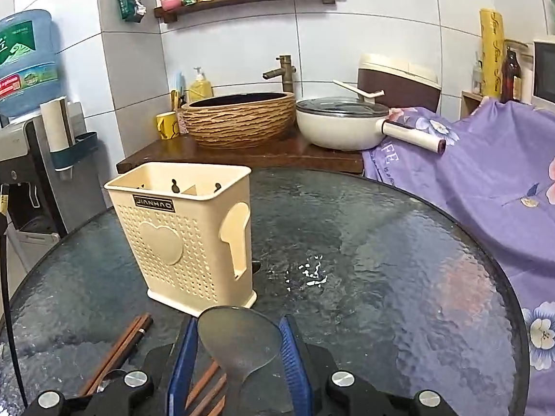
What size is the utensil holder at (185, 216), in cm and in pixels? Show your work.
Real size ≈ 17.1 cm
Opposite edges: (177, 163), (183, 311)
Size in the image = √((183 − 177)² + (311 − 163)²) = 148 px
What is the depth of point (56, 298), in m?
0.39
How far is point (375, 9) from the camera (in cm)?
78.0
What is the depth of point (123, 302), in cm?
37.0
